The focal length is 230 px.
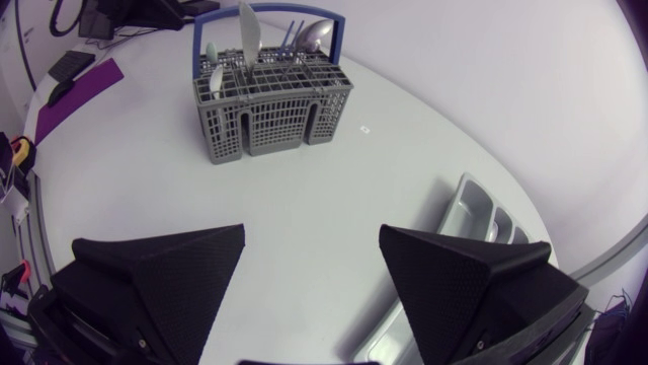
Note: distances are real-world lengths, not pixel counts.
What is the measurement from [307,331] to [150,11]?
38.8 centimetres

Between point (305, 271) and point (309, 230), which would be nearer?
point (305, 271)

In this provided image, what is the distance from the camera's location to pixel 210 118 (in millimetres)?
260

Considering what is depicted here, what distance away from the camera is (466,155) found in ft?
1.569

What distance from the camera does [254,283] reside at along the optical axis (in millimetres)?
244

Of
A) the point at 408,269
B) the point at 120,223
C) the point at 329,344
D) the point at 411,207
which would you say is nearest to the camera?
the point at 408,269

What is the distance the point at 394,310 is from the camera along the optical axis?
0.212 meters

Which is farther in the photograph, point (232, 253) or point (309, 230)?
point (309, 230)

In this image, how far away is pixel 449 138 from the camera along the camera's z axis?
0.500 m

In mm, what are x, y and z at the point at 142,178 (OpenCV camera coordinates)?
(-272, 13, 289)

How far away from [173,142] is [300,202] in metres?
0.242

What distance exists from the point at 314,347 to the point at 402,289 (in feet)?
0.673

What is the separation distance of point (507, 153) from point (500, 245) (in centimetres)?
67.5

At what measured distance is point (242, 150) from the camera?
0.334 m

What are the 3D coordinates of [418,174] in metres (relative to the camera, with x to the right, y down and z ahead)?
(0.195, 0.008, 0.403)

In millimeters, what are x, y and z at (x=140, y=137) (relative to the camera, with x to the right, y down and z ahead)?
(-322, -62, 333)

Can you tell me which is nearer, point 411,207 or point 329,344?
point 329,344

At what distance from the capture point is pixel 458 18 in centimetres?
39.3

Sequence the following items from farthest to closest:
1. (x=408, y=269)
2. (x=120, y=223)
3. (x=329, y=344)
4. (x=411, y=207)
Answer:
(x=411, y=207)
(x=120, y=223)
(x=329, y=344)
(x=408, y=269)

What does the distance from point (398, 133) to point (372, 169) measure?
13.6 cm

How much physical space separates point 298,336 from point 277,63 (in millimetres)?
364

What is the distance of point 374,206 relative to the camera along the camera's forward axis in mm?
343

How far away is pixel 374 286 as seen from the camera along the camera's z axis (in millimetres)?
267
